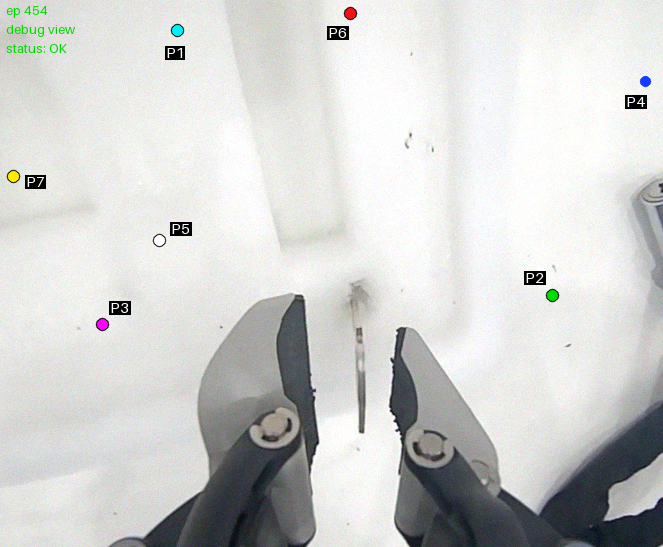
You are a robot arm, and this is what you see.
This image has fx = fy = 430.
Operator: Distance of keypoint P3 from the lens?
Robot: 133 millimeters
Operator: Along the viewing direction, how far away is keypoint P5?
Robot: 129 millimeters
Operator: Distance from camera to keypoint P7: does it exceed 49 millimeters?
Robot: yes
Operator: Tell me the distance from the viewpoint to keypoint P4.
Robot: 165 millimeters
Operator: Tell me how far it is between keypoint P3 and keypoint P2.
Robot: 184 millimeters
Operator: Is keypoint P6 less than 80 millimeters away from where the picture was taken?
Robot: no
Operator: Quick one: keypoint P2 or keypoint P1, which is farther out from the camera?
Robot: keypoint P2
